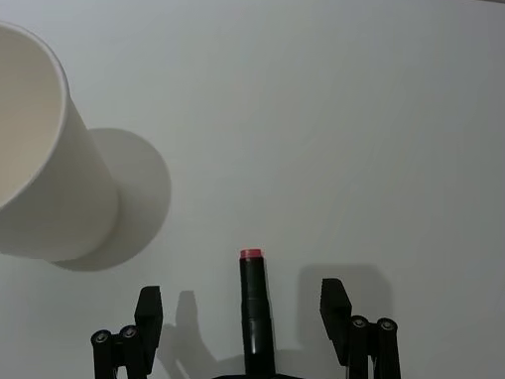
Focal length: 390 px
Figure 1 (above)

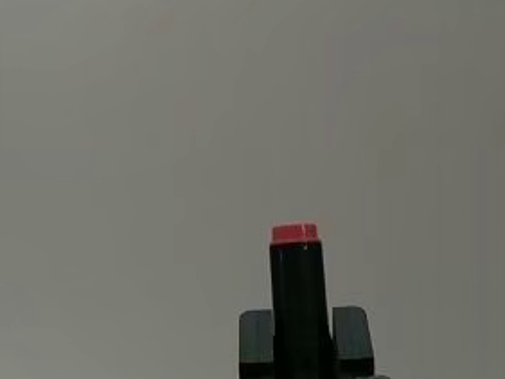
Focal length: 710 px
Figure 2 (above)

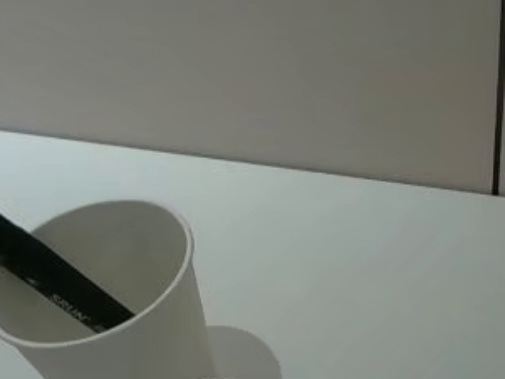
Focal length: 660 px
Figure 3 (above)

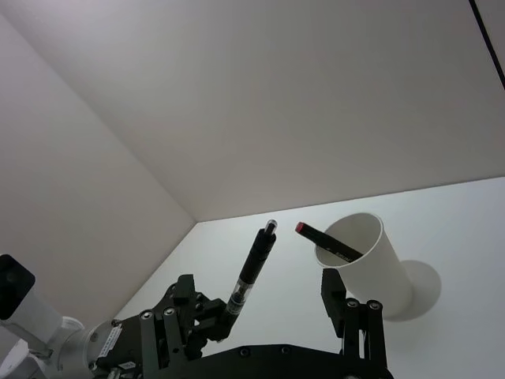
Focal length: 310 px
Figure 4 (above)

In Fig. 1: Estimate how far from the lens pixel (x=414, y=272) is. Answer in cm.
24.6 centimeters

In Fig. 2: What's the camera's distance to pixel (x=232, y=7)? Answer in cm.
41.1 centimeters

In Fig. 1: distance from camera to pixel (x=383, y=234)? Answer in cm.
25.2 centimeters

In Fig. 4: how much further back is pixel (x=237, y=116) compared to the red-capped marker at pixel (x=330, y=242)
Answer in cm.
25.5 centimeters

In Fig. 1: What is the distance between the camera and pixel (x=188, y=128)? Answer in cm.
26.6 centimeters

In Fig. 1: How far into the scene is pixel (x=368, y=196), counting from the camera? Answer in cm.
25.9 centimeters

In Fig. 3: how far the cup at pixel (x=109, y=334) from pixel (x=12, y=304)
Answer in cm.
6.7 centimeters

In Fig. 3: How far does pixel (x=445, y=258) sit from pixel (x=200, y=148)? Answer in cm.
22.2 centimeters

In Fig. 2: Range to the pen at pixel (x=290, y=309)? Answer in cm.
15.7 centimeters

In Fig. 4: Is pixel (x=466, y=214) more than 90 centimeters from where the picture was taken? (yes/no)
No

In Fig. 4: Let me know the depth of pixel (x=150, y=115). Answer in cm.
79.9 centimeters

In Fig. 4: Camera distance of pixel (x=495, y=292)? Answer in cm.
33.6 centimeters

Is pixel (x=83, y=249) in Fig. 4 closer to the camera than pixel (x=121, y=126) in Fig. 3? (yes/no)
No

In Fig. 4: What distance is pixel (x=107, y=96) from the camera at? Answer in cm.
85.1 centimeters

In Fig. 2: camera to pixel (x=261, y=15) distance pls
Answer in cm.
40.2 centimeters

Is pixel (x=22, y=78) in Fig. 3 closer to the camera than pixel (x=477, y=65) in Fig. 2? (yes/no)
No

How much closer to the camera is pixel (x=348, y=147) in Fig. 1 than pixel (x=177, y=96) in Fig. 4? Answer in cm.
42.5 centimeters

